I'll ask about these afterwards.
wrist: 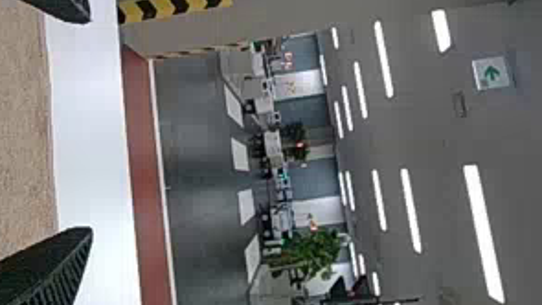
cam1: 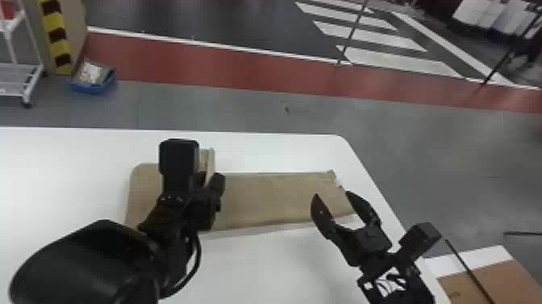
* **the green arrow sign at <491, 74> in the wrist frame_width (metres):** 0.2
